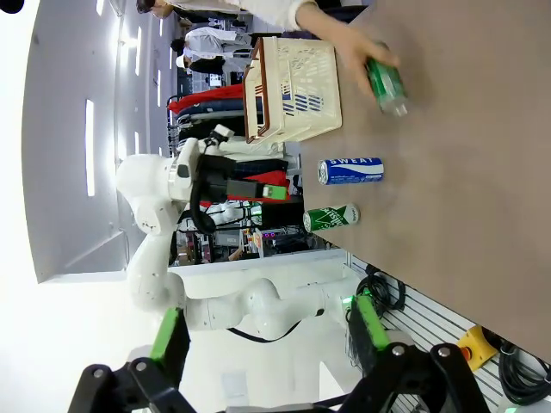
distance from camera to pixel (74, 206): 262.1 cm
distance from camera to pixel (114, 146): 397.0 cm
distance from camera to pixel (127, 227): 456.0 cm
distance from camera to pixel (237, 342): 199.0 cm
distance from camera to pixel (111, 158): 382.5 cm
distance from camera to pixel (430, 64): 42.3 cm
